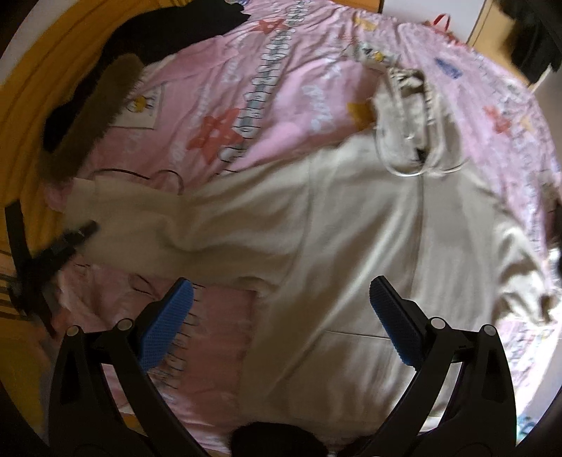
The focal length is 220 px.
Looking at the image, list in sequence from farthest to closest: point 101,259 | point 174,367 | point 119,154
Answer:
point 119,154, point 174,367, point 101,259

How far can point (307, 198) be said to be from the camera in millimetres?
412

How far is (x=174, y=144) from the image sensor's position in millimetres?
481

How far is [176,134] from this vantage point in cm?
48.6

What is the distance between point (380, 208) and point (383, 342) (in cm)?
25.8

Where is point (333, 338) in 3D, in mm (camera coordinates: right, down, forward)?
(94, 215, 340)

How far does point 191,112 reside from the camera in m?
0.50

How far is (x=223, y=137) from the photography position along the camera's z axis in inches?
18.38

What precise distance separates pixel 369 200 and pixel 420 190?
0.410ft

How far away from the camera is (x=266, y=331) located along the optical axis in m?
0.35

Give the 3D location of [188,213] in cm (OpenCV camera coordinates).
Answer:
(-19.1, -1.2, 41.5)

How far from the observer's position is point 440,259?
1.134 feet

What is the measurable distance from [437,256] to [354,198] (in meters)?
0.21

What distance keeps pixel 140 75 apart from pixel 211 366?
0.75m

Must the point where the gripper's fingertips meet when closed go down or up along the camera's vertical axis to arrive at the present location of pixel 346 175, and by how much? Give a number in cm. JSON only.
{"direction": "up", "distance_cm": 12.5}

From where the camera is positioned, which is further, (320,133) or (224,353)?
(320,133)

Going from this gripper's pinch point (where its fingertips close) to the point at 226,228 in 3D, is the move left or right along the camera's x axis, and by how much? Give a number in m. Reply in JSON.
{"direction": "left", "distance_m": 0.107}

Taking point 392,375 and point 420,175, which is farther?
point 420,175

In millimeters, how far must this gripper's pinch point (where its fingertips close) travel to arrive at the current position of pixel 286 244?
264

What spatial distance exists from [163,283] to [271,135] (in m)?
0.40

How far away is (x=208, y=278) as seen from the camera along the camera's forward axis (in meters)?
0.39

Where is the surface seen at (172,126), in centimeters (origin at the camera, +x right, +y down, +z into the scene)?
(-29.3, -24.8, 48.7)

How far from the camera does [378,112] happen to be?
1.326 feet

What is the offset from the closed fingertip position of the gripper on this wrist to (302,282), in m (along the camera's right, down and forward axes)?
(0.036, 0.076, 0.243)

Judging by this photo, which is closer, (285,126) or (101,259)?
(101,259)

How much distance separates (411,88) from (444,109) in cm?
10.7

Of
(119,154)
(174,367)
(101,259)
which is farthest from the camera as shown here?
(119,154)
